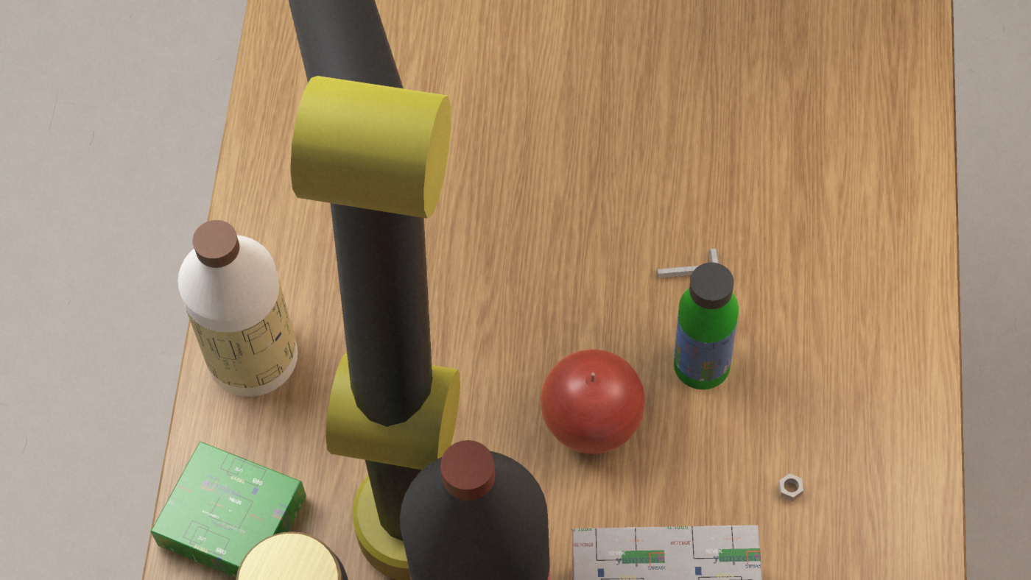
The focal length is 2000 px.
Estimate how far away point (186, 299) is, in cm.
138.2
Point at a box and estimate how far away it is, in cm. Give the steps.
Position in the image: (225, 508)
Opposite edges: (207, 566), (250, 461)
Span in the image = √((250 - 207)² + (566 - 461)²) = 113 px
Actual span ≈ 8.0 cm
Distance from the camera = focal length · actual span / span in the image = 2000 · 8.0 / 113 = 141.6 cm
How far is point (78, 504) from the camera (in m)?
2.148
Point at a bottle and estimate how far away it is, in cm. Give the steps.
Position in the image: (475, 519)
Opposite edges: (400, 510), (546, 510)
Span in the image = 546 - 400 = 146 px
Actual span ≈ 8.6 cm
Distance from the camera = focal length · actual span / span in the image = 2000 · 8.6 / 146 = 117.8 cm
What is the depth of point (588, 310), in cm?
151.0
